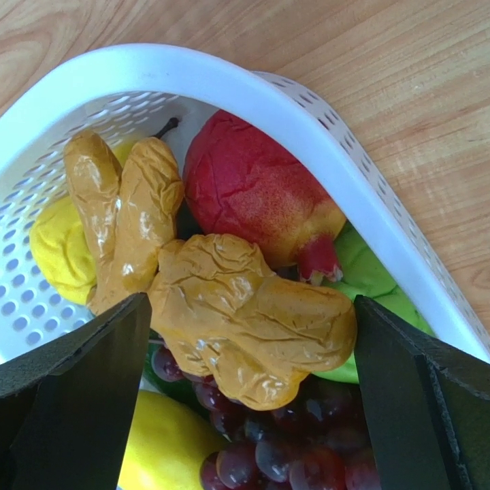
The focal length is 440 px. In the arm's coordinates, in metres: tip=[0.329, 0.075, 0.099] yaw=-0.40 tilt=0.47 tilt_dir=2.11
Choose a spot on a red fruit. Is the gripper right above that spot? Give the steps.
Red fruit: pixel (251, 184)
Where the gripper would land: (250, 305)
Gap right in the picture ≈ -0.009 m
Gap up in the picture ≈ 0.034 m
Picture right, in the arm's axes = (cos(yaw), sin(yaw)) = (cos(-0.40), sin(-0.40)) = (0.921, -0.389)
Picture up, in the arm's axes = (-sin(yaw), cos(yaw)) = (0.389, 0.921)
Move = gap right × picture right + gap up × picture up = -0.009 × (0.921, -0.389) + 0.034 × (0.389, 0.921) = (0.005, 0.035) m
Goal = tip + move = (0.329, 0.075) + (0.005, 0.035) = (0.334, 0.110) m
Distance to move = √(0.005² + 0.035²) = 0.035 m
Lined up (within 0.02 m)? 0.035 ≥ 0.02, so no
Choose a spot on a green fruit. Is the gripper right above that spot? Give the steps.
Green fruit: pixel (369, 275)
Where the gripper would land: (250, 305)
Gap right in the picture ≈ 0.034 m
Gap up in the picture ≈ -0.001 m
Picture right, in the arm's axes = (cos(yaw), sin(yaw)) = (cos(-0.40), sin(-0.40)) = (0.921, -0.389)
Picture up, in the arm's axes = (-sin(yaw), cos(yaw)) = (0.389, 0.921)
Move = gap right × picture right + gap up × picture up = 0.034 × (0.921, -0.389) + (-0.001) × (0.389, 0.921) = (0.031, -0.014) m
Goal = tip + move = (0.329, 0.075) + (0.031, -0.014) = (0.360, 0.061) m
Distance to move = √(0.031² + (-0.014)²) = 0.034 m
Lined up (within 0.02 m)? 0.034 ≥ 0.02, so no
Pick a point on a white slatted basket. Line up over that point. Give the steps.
White slatted basket: pixel (119, 71)
Where the gripper would land: (250, 305)
Gap right in the picture ≈ -0.038 m
Gap up in the picture ≈ 0.072 m
Picture right, in the arm's axes = (cos(yaw), sin(yaw)) = (cos(-0.40), sin(-0.40)) = (0.921, -0.389)
Picture up, in the arm's axes = (-sin(yaw), cos(yaw)) = (0.389, 0.921)
Move = gap right × picture right + gap up × picture up = -0.038 × (0.921, -0.389) + 0.072 × (0.389, 0.921) = (-0.007, 0.081) m
Goal = tip + move = (0.329, 0.075) + (-0.007, 0.081) = (0.322, 0.156) m
Distance to move = √((-0.007)² + 0.081²) = 0.081 m
Lined up already (within 0.02 m)? 0.081 ≥ 0.02, so no
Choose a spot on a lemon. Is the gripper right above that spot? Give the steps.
Lemon: pixel (165, 444)
Where the gripper would land: (250, 305)
Gap right in the picture ≈ -0.053 m
Gap up in the picture ≈ -0.129 m
Picture right, in the arm's axes = (cos(yaw), sin(yaw)) = (cos(-0.40), sin(-0.40)) = (0.921, -0.389)
Picture up, in the arm's axes = (-sin(yaw), cos(yaw)) = (0.389, 0.921)
Move = gap right × picture right + gap up × picture up = -0.053 × (0.921, -0.389) + (-0.129) × (0.389, 0.921) = (-0.099, -0.098) m
Goal = tip + move = (0.329, 0.075) + (-0.099, -0.098) = (0.230, -0.023) m
Distance to move = √((-0.099)² + (-0.098)²) = 0.139 m
Lined up (within 0.02 m)? 0.139 ≥ 0.02, so no
